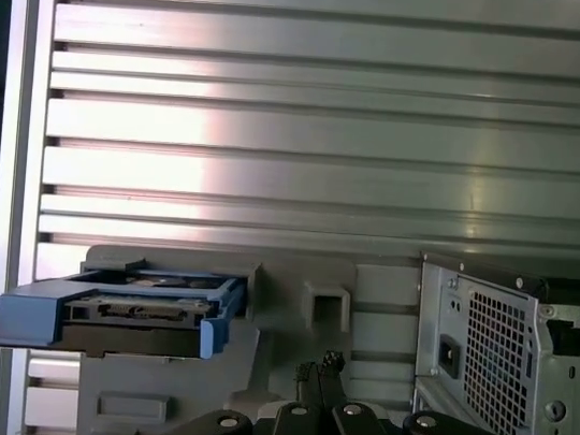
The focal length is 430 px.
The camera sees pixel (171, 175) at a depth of 349 mm.
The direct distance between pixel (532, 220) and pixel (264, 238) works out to 224 mm.
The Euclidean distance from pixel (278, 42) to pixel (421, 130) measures 139 mm.
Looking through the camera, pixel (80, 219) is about 349 mm away.
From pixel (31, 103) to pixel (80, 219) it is 106 mm.
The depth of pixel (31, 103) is 352 mm.
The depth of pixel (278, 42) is 349 mm.
